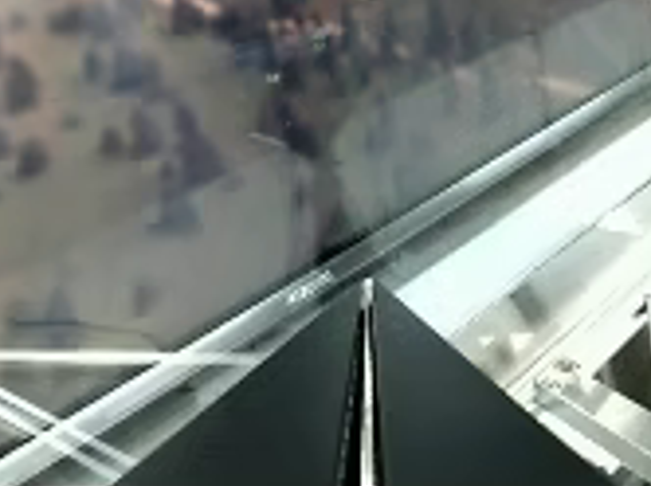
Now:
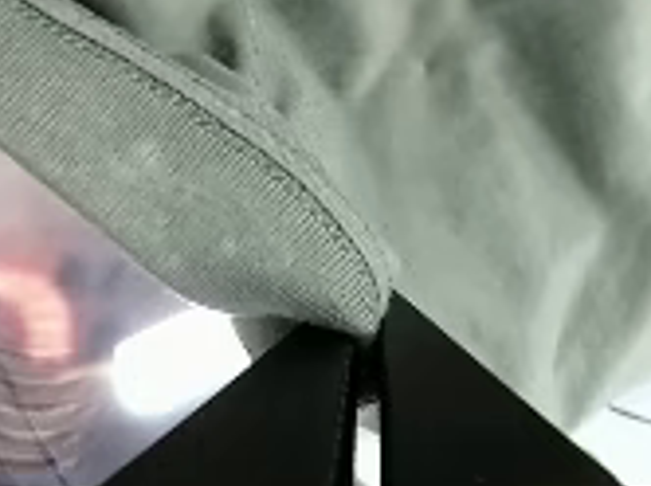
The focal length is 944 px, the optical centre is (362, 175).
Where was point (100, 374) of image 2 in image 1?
out of view
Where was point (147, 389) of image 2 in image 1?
out of view
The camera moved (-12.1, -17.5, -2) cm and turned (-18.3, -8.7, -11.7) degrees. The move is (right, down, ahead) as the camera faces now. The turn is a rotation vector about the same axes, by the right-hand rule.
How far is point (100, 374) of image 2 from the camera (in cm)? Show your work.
In image 1: out of view, so can't triangulate
Depth ≈ 27.1 cm
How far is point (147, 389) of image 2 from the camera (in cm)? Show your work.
In image 1: out of view, so can't triangulate
Depth ≈ 28.2 cm
